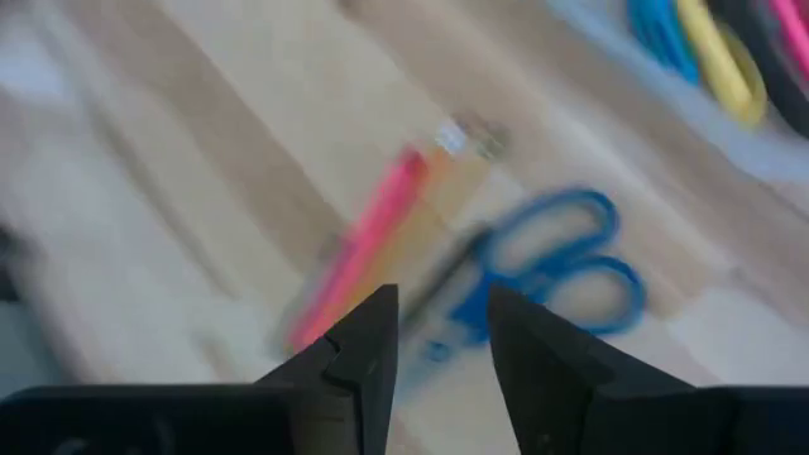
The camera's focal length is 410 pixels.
Input: Quick one: gripper-relative move to the blue scissors @ (x=456, y=330), all three components (meters)?
Output: 0.02 metres right, 0.07 metres down, 0.10 metres forward
